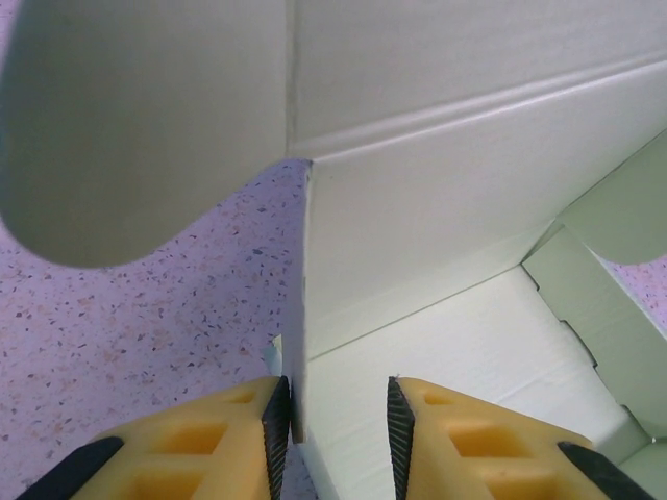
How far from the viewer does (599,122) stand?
0.10m

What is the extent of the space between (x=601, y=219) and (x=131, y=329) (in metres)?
0.20

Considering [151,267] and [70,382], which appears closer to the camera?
[70,382]

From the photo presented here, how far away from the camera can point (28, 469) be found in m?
0.15

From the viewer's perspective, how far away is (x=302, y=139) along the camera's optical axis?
0.183 feet

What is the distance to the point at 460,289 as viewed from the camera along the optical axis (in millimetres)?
200

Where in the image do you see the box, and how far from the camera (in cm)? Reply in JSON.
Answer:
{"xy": [469, 197], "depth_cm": 10.6}

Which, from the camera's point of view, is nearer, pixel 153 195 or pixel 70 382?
pixel 153 195

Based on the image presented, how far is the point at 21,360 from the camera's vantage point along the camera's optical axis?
0.560 feet

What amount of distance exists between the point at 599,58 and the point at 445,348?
14.4 cm

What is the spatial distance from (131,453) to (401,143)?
2.51 inches

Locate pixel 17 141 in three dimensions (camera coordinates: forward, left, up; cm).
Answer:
(3.8, 3.0, 1.0)

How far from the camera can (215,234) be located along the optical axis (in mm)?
212

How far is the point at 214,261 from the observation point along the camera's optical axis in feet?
0.67

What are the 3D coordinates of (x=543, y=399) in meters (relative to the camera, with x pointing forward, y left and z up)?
(0.186, -0.097, -0.069)

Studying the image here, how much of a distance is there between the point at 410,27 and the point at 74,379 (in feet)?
0.62

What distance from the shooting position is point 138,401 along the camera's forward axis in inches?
6.63

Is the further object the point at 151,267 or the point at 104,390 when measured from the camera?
the point at 151,267
